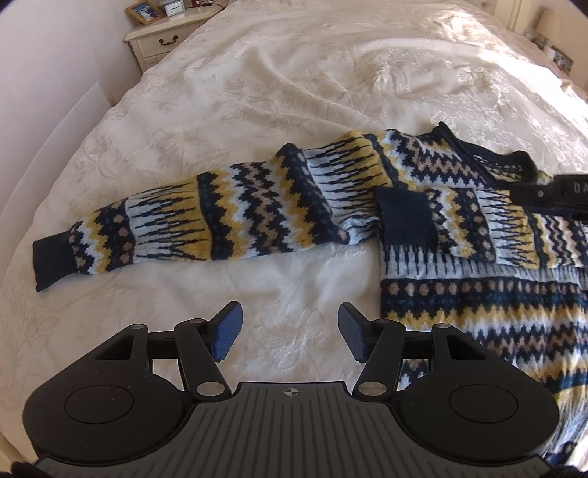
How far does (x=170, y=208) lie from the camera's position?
0.257 metres

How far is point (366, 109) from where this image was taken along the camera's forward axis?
375mm

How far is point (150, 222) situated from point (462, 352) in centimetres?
27.5

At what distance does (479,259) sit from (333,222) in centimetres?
16.6

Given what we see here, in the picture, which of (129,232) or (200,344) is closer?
(200,344)

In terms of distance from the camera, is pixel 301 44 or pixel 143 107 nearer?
pixel 143 107

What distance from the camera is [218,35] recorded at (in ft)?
1.867

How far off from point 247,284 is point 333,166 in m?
0.156

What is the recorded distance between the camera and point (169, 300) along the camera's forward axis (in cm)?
24.6

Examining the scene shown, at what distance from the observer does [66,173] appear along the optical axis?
301 mm

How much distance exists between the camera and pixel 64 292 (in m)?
0.226

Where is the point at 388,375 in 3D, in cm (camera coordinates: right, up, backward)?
(2.7, -3.5, -6.5)

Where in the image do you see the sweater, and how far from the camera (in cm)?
(459, 287), 23.0 cm

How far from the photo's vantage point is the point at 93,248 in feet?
0.765

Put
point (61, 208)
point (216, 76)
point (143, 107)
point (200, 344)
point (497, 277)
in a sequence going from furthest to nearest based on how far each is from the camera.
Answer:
1. point (216, 76)
2. point (143, 107)
3. point (61, 208)
4. point (497, 277)
5. point (200, 344)

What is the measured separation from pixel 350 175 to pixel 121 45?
1.626 meters

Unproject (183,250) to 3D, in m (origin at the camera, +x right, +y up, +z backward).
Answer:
(-0.105, -0.006, -0.254)

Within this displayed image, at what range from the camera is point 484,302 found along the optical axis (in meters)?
0.215
